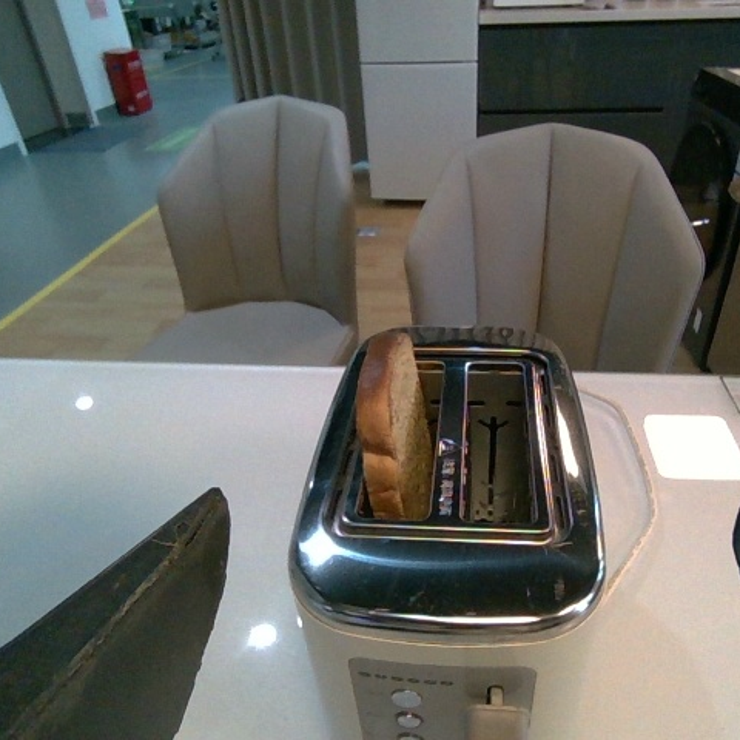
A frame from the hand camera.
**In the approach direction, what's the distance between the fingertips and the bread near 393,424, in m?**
About 0.197 meters.

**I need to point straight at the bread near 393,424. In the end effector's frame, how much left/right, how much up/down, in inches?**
It's 1.1 inches to the left and 4.6 inches down in the gripper's frame.

